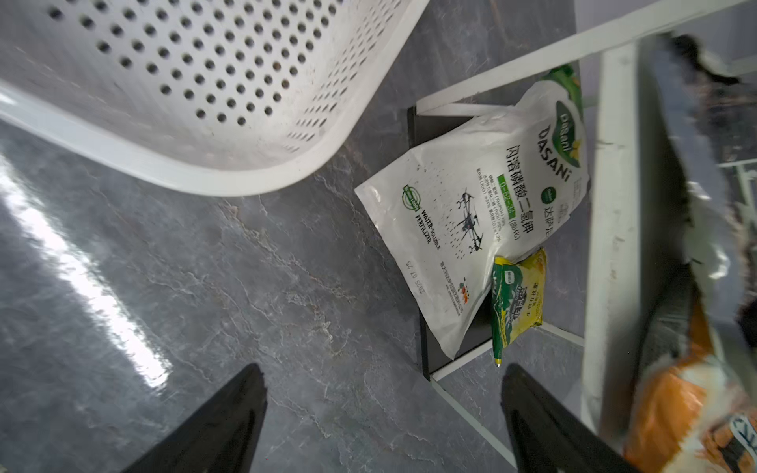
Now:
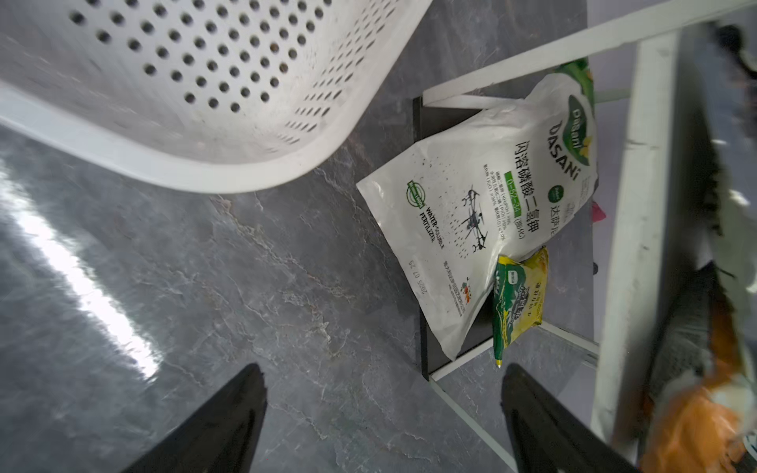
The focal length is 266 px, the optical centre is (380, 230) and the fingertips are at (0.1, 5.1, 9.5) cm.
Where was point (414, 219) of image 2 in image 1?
[411, 221]
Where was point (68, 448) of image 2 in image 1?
[88, 439]
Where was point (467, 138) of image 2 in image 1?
[460, 144]
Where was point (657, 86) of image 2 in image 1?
[621, 91]
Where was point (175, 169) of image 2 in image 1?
[187, 175]
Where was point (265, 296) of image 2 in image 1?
[270, 296]
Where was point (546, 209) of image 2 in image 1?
[540, 210]
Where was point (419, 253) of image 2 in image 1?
[416, 254]
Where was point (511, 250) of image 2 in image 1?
[507, 251]
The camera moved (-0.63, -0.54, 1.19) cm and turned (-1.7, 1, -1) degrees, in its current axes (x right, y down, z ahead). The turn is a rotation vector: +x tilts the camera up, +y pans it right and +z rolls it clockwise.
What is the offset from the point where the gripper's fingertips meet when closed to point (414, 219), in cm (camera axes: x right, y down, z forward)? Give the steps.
Match in image 1: (411, 221)
Lens distortion: small
With the camera's turn undone = (411, 221) rotated by (1.7, -1, 1) degrees = (407, 214)
Disparity in x = 407 - 414 = -7 px, too small to triangulate
Estimated depth ~ 23.7 cm
Right of the camera = (x - centre x) * depth / focal length = (414 - 380) * 23.7 / 266 = 3.0 cm
Down from the camera = (y - centre y) * depth / focal length = (219 - 230) * 23.7 / 266 = -1.0 cm
Offset = (right, down, depth) - fingertips = (3.0, -1.0, 23.7) - (0.1, 5.1, 9.5) = (2.9, -6.1, 14.2) cm
Between the fingers? no
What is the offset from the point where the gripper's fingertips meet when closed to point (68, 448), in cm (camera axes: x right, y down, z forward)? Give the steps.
Match in image 1: (88, 439)
Lens distortion: small
With the camera's turn undone = (88, 439) rotated by (1.7, -1, 1) degrees = (81, 425)
Disparity in y = 425 - 448 = -23 px
Pixels from centre = 425 - 230 = 195 px
Depth = (focal length * move down - pixels from centre * move ahead) / disparity = (266 * (-0.54) - 195 * 1.19) / (-23) = (-143.64 - 232.05) / (-23) = -375.69 / (-23) = 16.3 cm
Right of the camera ~ -19.1 cm
Down from the camera ~ 12.5 cm
Offset = (right, down, depth) - fingertips = (-19.1, 12.5, 16.3) - (0.1, 5.1, 9.5) = (-19.2, 7.4, 6.8) cm
Between the fingers? no
